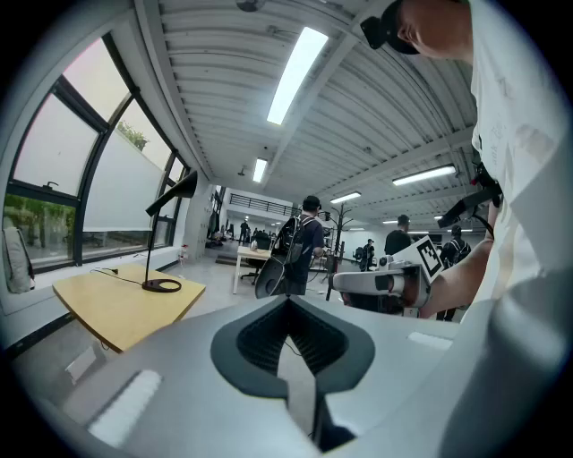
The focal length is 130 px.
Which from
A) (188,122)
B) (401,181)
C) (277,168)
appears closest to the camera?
(188,122)

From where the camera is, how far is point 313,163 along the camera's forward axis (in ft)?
9.49

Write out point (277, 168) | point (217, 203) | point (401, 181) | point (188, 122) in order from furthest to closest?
point (217, 203) > point (277, 168) > point (401, 181) > point (188, 122)

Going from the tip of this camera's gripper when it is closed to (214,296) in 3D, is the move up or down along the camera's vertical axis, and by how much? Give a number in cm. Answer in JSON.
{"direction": "down", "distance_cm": 107.5}

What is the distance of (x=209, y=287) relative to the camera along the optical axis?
7.291 ft

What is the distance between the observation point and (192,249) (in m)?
3.12

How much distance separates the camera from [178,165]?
103.97 inches

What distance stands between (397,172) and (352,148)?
4.038ft

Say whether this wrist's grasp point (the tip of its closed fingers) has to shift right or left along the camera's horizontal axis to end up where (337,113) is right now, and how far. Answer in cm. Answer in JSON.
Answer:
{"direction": "right", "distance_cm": 68.8}

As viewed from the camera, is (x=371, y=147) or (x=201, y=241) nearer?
(x=371, y=147)

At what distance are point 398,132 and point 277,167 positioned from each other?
8.929 ft

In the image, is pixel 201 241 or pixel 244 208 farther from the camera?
pixel 244 208

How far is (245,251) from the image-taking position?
2.40m

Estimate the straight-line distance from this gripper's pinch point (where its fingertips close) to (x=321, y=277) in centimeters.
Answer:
451.3

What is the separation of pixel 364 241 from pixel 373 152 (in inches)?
151.53

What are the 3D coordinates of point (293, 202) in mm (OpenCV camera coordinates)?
(243, -992, 4986)

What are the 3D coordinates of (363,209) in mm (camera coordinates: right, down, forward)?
(3103, -780, 4992)

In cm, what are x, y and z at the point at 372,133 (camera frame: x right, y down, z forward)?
(134.6, -149.5, 164.6)

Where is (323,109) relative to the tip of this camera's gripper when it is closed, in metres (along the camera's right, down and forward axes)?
(0.497, -1.694, 1.353)

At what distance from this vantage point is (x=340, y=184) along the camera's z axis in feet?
11.64

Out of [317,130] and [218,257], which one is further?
[218,257]

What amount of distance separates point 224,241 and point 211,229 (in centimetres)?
65.1

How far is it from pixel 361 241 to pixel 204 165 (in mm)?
6053

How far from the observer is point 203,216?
336.0 cm

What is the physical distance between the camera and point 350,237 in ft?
16.84

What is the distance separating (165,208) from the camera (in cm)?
247.5

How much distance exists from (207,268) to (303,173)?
3.52 meters
